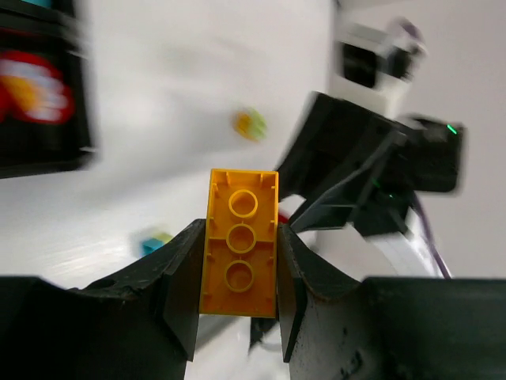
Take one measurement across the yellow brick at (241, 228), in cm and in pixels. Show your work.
Actual size ≈ 6.2 cm
Opposite edges: (237, 315), (245, 171)
Size in pixels = sqrt((245 - 237)^2 + (315 - 171)^2) = 144 px
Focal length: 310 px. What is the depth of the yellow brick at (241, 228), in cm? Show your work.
Distance from the camera = focal length * actual size / size in pixels = 310 * 6.2 / 144 = 13.3 cm
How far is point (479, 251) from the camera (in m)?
0.75
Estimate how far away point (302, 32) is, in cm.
71.5
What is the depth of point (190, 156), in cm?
49.2
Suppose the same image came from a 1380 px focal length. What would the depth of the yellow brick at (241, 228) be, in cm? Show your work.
Distance from the camera = focal length * actual size / size in pixels = 1380 * 6.2 / 144 = 59.4 cm
